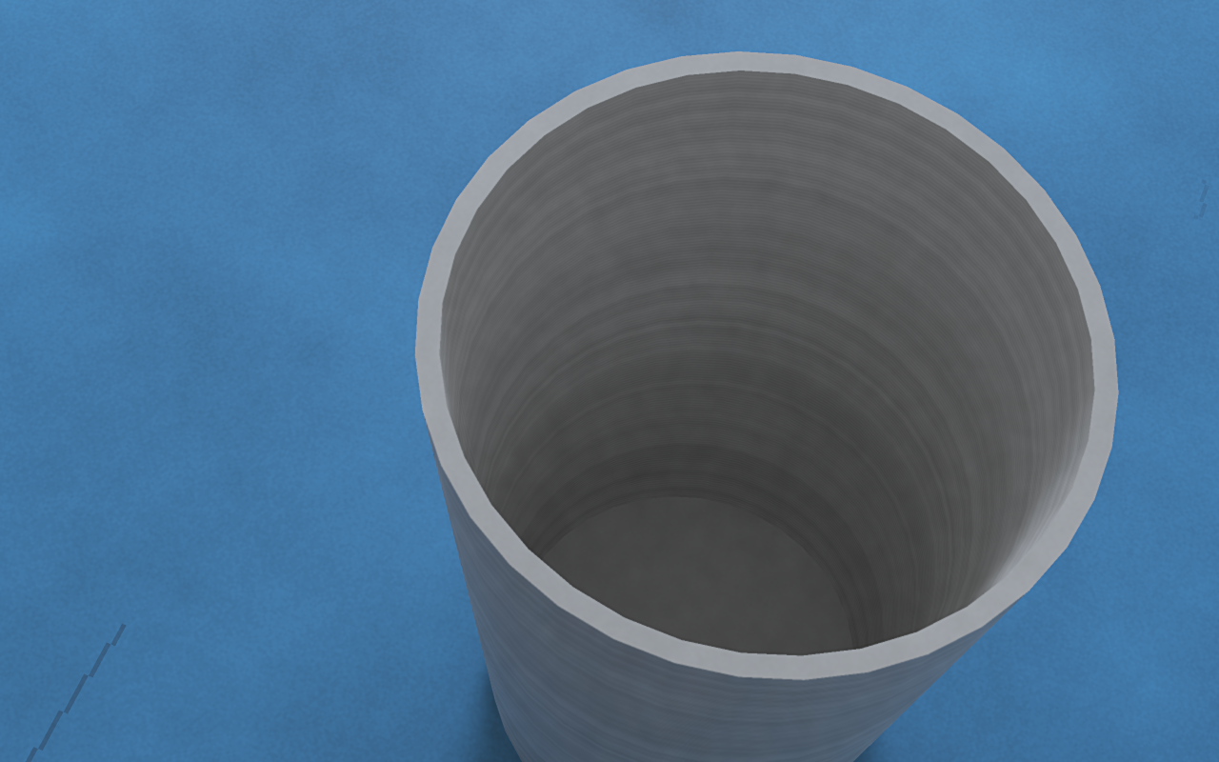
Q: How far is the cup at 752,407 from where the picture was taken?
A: About 0.41 metres.
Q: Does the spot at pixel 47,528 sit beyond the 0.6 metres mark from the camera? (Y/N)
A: N.
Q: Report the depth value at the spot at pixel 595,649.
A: About 0.31 metres.
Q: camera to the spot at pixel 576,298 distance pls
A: About 0.37 metres.
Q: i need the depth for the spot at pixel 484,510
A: About 0.31 metres.
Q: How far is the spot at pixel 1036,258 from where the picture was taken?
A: About 0.34 metres.
